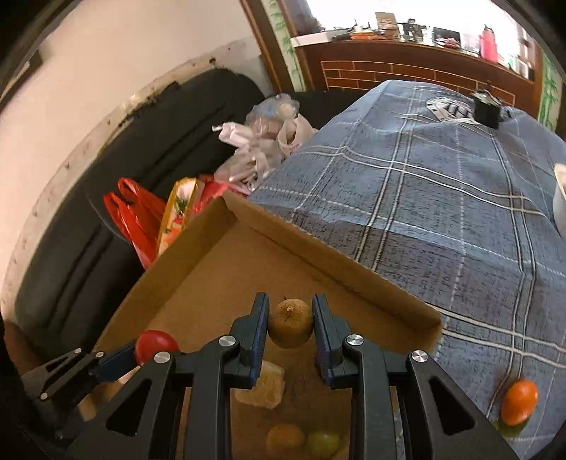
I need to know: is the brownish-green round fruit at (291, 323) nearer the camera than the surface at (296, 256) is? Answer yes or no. Yes
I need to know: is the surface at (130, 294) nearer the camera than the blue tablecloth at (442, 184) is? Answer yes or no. Yes
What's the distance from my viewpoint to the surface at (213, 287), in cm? 18.4
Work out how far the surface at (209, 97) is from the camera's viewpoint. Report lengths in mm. 847
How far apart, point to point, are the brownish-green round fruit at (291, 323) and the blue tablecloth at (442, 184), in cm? 20.9
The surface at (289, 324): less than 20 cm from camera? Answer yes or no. Yes
